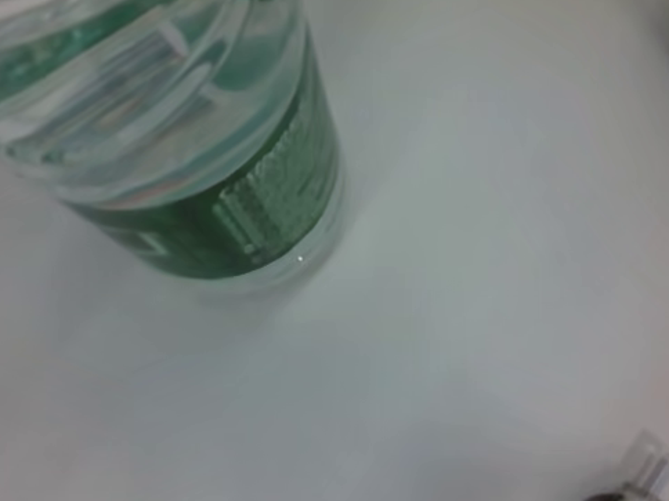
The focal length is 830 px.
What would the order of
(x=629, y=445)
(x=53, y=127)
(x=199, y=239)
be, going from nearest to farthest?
(x=53, y=127) < (x=199, y=239) < (x=629, y=445)

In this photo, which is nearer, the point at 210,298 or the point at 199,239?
the point at 199,239

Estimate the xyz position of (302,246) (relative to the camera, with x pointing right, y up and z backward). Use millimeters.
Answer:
(-8, 1, -193)

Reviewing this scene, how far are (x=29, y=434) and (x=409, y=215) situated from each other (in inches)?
4.37

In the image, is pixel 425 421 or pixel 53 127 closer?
pixel 53 127

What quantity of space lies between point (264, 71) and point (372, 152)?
0.314 ft

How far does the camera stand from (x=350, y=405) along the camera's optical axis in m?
0.205

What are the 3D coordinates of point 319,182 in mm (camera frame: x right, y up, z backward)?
(-3, 14, -178)

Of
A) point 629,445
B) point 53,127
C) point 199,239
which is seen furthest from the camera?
point 629,445

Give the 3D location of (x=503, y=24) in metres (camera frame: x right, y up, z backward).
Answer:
(0.046, 0.061, -0.227)

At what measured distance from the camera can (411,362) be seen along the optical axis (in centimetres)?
20.6

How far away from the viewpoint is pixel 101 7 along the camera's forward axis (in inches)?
4.05

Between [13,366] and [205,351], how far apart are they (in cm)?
5.1

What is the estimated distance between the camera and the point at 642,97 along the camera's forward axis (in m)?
0.217

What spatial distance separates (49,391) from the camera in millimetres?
214

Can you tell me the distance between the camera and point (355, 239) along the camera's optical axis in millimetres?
216

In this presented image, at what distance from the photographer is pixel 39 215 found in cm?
22.7

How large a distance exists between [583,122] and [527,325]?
0.182 ft

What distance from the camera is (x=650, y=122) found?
215 mm

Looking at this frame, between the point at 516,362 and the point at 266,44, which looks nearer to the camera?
the point at 266,44

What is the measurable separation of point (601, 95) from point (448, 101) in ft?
0.128

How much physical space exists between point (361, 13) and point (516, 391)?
0.364ft

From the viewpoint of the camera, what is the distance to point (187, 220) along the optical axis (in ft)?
0.490
